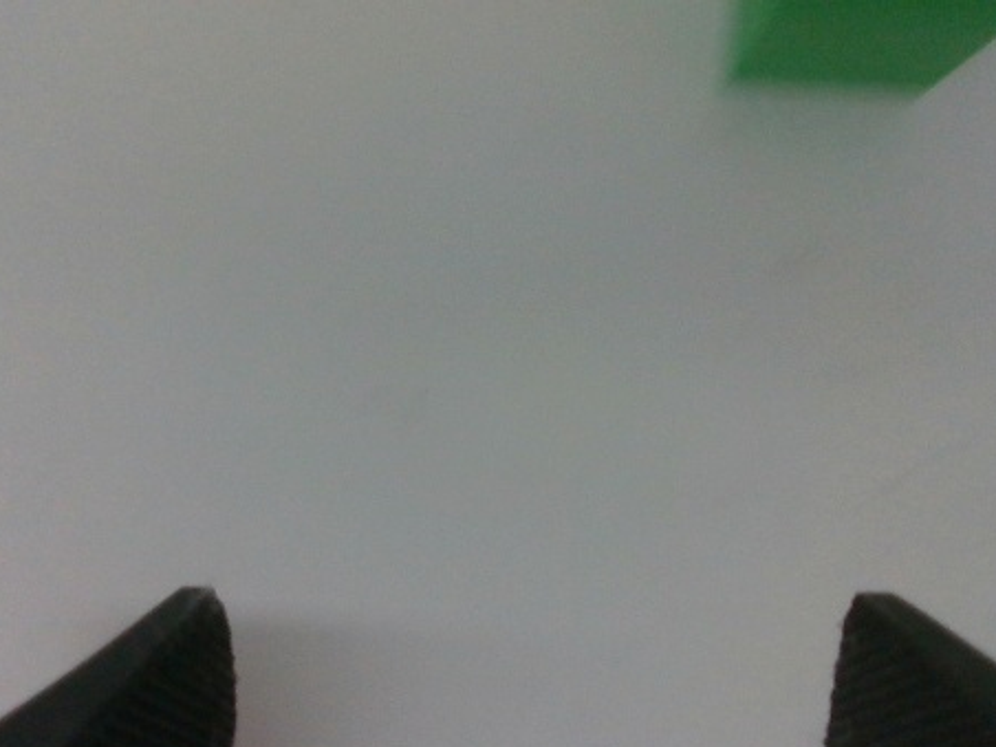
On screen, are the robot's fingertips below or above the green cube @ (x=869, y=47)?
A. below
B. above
A. below

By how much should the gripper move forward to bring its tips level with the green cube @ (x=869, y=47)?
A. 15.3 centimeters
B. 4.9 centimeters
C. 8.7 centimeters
A. 15.3 centimeters

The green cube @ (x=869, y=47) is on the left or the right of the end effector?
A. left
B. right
B. right

